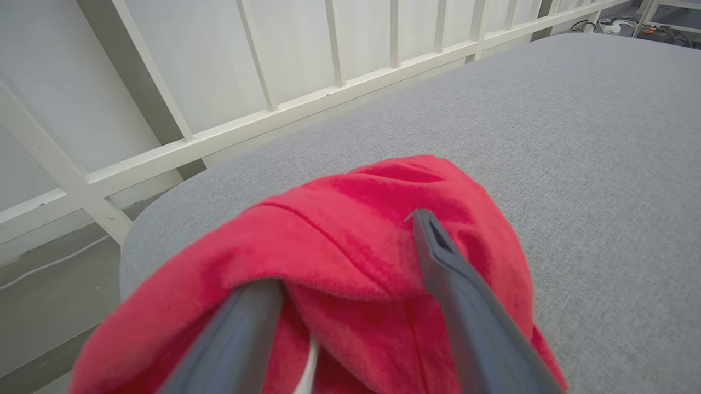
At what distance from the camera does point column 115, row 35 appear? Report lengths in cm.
45.5 centimeters
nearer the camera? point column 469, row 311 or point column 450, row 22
Point column 469, row 311
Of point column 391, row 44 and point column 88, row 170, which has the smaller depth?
Point column 88, row 170
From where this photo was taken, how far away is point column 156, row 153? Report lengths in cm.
52.1 centimeters
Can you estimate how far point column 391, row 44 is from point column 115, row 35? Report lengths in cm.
59.9 centimeters
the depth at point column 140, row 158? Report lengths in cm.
51.1 centimeters
